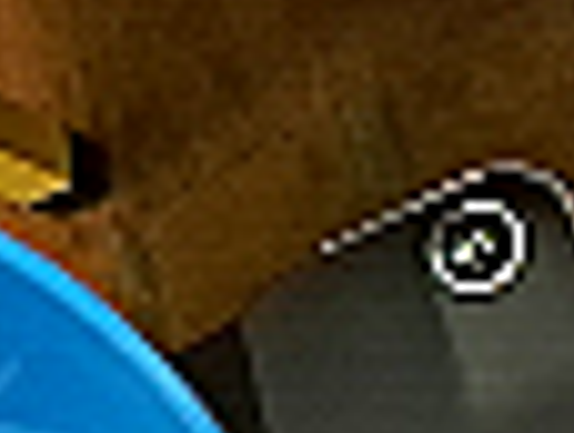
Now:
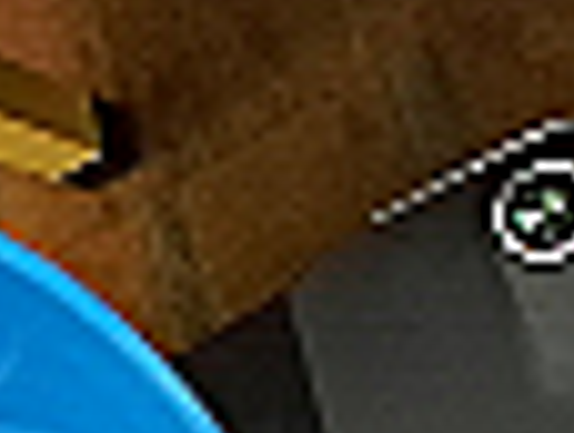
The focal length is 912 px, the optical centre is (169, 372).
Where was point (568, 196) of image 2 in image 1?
[498, 235]
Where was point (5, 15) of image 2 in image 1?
out of view
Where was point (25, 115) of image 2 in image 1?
[5, 144]
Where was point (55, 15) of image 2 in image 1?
[34, 49]
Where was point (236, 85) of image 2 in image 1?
[204, 124]
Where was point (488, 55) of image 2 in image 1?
[438, 107]
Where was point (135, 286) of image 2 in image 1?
hidden
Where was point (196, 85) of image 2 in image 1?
[166, 122]
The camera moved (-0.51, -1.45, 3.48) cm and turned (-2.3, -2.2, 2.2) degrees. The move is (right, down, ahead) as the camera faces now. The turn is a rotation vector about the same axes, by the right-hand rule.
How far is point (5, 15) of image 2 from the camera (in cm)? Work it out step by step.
In image 1: out of view, so can't triangulate
Estimated depth ≈ 125.6 cm
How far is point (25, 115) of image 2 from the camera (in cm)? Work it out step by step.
In image 1: (5, 144)
Lens distortion: small
Corrected for the turn = (5, 144) rotated by (2.3, 2.2, -2.2) degrees = (30, 112)
Shift in x = 30 - 25 = 5 px, too small to triangulate
Estimated depth ≈ 92.8 cm
